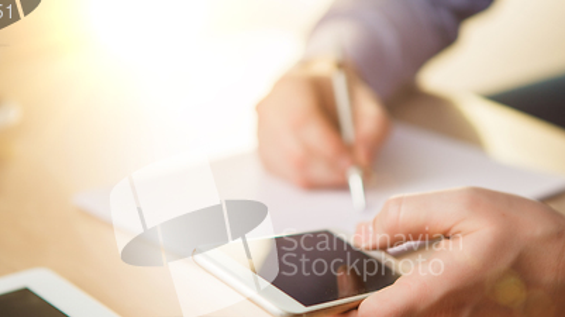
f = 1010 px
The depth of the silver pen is 79.2 cm.
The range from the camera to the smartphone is 51.5 cm.
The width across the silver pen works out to 1.0 cm.
